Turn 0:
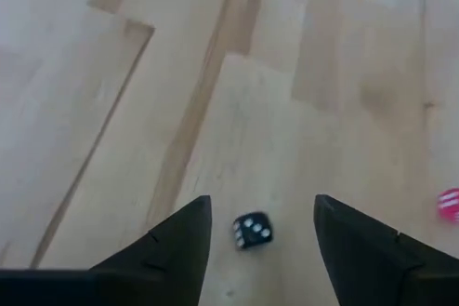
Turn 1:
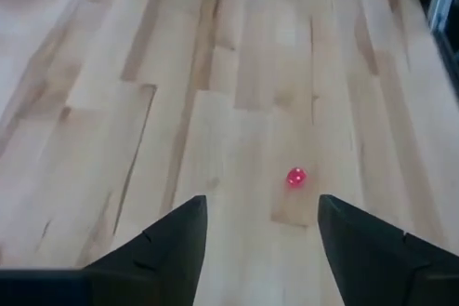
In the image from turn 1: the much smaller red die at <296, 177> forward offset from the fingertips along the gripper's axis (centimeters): 16.3
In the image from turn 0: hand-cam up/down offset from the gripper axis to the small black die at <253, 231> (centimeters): 2.1 down
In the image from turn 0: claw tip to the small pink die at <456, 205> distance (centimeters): 11.9
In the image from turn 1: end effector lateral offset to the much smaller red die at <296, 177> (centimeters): 4.5 right
